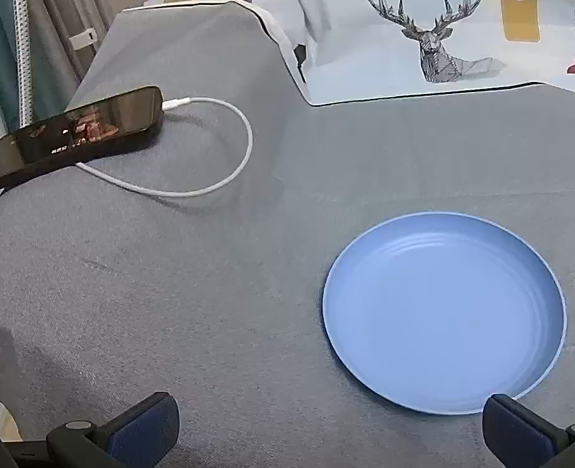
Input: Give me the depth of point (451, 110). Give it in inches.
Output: roughly 22.4 in
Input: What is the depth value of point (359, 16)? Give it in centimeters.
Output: roughly 64.6 cm
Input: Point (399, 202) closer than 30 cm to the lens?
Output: no
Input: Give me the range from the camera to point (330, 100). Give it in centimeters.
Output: roughly 62.4 cm
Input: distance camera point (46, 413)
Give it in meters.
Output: roughly 0.240 m
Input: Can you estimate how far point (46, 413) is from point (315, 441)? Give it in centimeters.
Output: roughly 17.8 cm
